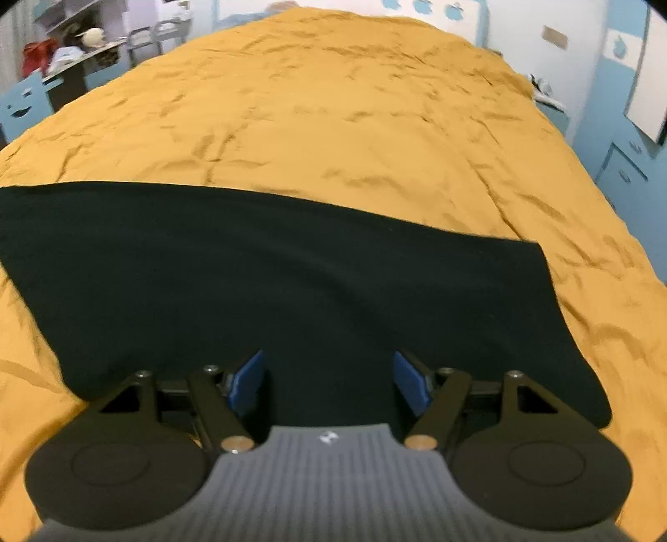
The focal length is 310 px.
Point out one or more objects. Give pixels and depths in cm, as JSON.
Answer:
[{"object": "black pants", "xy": [292, 292], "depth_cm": 16.1}, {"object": "yellow bed", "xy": [354, 104], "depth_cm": 49.0}]

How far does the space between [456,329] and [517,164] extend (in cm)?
37.0

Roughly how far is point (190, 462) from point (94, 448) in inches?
0.90

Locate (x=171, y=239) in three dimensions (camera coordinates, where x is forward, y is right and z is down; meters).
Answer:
(0.184, -0.105, -0.026)

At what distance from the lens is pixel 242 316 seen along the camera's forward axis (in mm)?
150

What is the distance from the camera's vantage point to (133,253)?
0.173 meters

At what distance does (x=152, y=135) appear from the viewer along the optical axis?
0.430m

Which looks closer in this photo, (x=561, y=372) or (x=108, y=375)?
(x=108, y=375)

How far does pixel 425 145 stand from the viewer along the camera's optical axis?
383mm

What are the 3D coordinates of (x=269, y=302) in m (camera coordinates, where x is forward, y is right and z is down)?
(0.157, -0.031, 0.012)

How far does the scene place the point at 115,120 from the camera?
520 millimetres

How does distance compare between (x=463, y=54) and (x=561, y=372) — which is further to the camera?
(x=463, y=54)

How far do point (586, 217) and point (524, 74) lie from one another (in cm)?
159.1

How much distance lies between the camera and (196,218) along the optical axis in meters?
0.201

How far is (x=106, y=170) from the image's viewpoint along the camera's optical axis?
362 millimetres

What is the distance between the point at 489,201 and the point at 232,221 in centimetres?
26.5

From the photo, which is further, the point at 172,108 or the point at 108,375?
the point at 172,108

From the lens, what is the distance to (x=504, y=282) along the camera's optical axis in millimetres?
211
